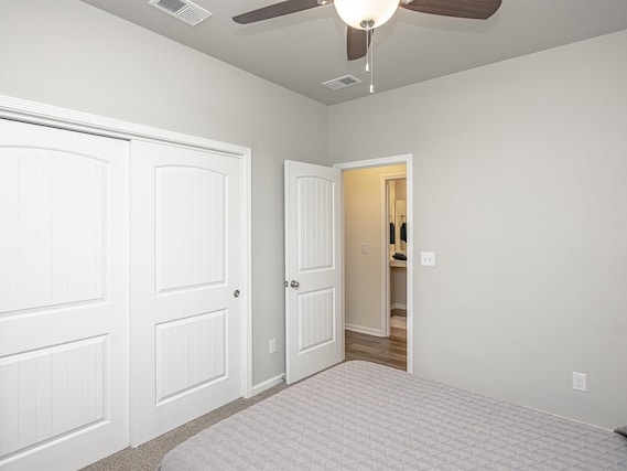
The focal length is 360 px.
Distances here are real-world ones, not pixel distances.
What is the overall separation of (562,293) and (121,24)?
3434 mm

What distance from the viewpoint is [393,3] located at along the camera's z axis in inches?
49.0

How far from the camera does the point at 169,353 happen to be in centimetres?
246

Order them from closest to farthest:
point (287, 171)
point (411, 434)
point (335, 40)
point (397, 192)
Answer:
point (411, 434), point (335, 40), point (287, 171), point (397, 192)

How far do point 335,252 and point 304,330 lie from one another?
852mm

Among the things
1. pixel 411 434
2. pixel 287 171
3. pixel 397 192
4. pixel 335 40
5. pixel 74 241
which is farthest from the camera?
pixel 397 192

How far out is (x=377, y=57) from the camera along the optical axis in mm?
2738

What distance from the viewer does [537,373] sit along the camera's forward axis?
2671 millimetres

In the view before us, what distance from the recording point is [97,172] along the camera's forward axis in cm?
212

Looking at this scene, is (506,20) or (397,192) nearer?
(506,20)

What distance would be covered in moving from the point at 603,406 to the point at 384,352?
6.84 ft

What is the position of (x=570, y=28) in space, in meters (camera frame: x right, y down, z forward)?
(1.65, -1.33, 2.33)

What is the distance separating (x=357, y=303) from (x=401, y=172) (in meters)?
1.89

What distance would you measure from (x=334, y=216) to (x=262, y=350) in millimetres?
1475

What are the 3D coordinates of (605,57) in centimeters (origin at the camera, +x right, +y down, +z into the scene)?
(196, -119, 243)

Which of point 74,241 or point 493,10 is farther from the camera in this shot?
point 74,241

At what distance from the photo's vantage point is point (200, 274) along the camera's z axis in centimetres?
263

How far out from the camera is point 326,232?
359cm

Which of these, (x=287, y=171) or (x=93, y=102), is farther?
(x=287, y=171)

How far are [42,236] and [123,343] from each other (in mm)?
802

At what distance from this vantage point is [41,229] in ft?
6.26

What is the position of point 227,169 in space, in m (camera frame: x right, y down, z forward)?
(-0.68, -0.52, 2.81)

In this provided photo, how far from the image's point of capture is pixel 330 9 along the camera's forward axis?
2.13 metres
